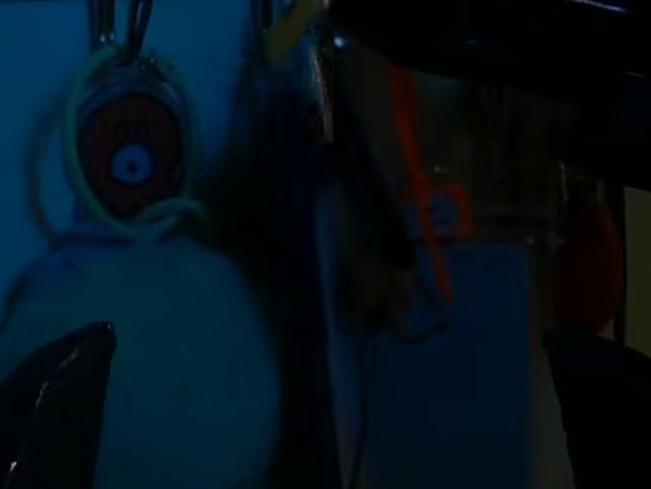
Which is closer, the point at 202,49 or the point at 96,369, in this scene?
the point at 96,369

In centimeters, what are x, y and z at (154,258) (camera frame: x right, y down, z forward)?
(-3.1, 0.3, 13.1)

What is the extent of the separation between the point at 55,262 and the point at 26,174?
0.016 meters

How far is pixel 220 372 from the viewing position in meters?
0.133

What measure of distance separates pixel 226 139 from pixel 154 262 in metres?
0.042

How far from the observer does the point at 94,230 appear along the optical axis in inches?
5.43

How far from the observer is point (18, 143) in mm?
124

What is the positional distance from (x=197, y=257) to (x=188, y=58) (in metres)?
0.043

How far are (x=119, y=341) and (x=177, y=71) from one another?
0.057 metres

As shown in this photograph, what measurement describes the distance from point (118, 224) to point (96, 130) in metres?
0.017

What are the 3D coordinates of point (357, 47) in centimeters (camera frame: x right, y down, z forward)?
(0.7, -4.5, 16.9)

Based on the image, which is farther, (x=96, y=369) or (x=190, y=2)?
(x=190, y=2)

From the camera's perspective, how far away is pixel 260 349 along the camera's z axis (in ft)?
0.462

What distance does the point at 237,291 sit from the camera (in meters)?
0.140

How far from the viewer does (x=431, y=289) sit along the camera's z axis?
0.642ft

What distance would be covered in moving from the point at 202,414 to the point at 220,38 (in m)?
0.079

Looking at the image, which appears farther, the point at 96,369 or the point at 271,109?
the point at 271,109

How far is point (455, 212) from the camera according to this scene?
0.196 metres

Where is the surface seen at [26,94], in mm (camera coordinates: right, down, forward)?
(-52, -26, 123)

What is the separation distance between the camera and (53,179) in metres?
0.128

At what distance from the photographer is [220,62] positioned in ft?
0.515
